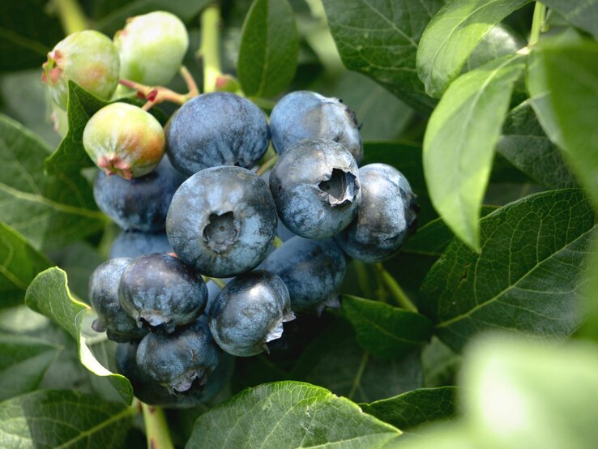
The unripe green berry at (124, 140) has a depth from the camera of 0.16 m.
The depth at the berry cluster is 0.15 m.
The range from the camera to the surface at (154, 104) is 0.18 m.
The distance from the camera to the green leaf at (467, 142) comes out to 0.13 m.
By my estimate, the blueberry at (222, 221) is 0.15 m from the camera.
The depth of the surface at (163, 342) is 0.16 m.
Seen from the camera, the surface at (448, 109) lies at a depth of 0.14 m.
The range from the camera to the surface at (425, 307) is 0.18 m.
